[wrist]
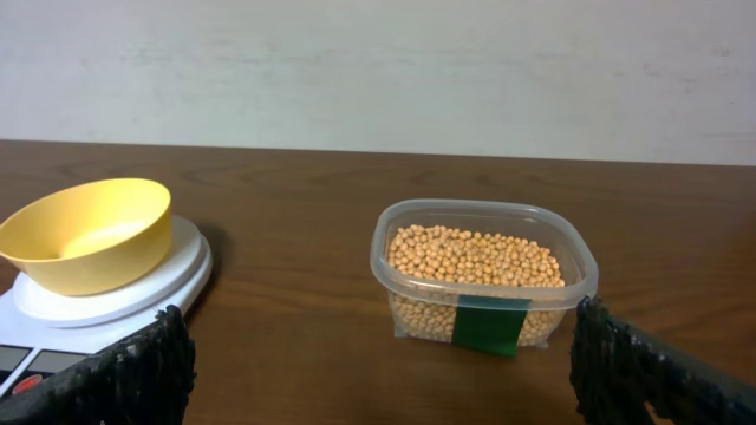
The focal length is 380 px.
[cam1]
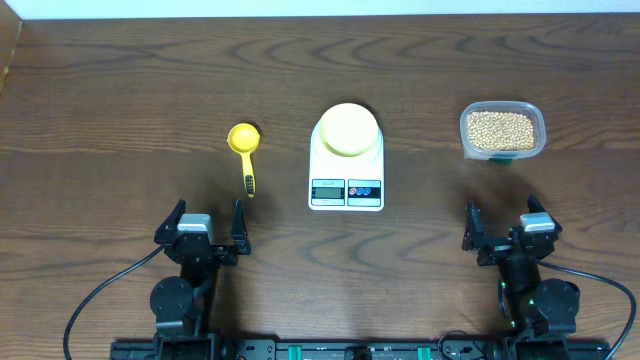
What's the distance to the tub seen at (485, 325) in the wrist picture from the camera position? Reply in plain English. From where the picture was taken, the tub seen at (485, 325) in the wrist picture is about 26.9 centimeters away.
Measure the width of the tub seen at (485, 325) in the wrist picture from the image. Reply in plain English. The tub seen at (485, 325) in the wrist picture is roughly 15.5 centimeters across.
